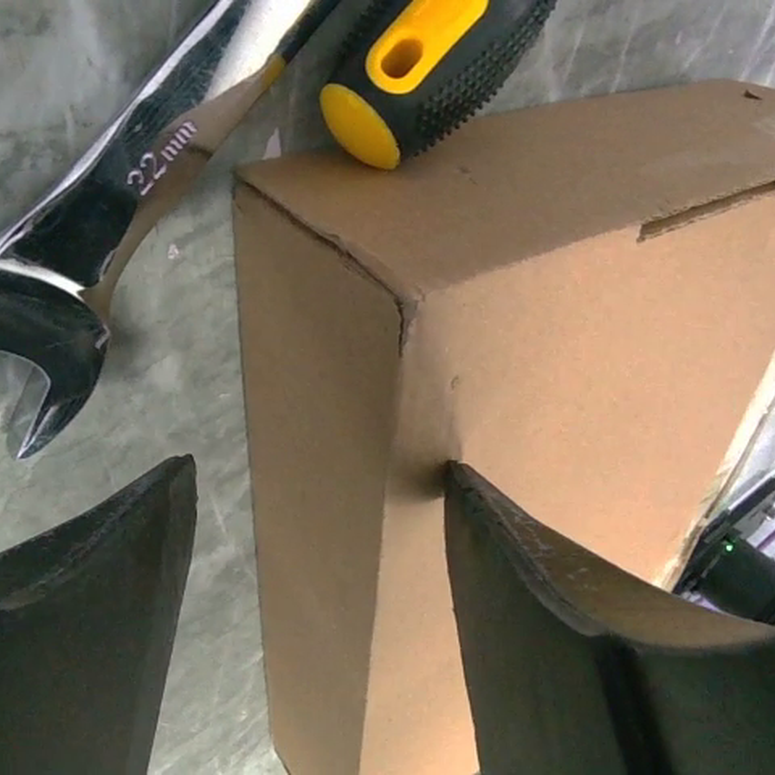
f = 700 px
Prompt: Scanning the image column by column from left to right, which do you reach first, the screwdriver at column 431, row 55 or the wrench at column 13, row 297?
Response: the wrench

Prompt: Which direction, right or left, would you tug the wrench at column 13, row 297 to get it nearer the middle of the image?
Response: right

